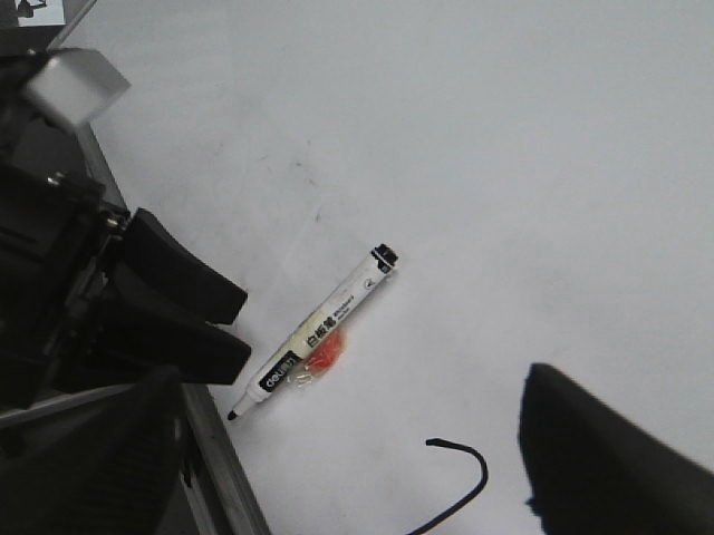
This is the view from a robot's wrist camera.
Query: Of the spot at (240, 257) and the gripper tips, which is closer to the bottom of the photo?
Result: The gripper tips.
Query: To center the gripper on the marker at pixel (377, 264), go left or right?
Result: Right.
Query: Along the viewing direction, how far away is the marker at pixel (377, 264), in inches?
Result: 11.6 inches.
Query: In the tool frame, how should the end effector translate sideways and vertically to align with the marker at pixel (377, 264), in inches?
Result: Right 0.4 inches; down 1.4 inches.
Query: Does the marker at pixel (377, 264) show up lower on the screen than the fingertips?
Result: No.
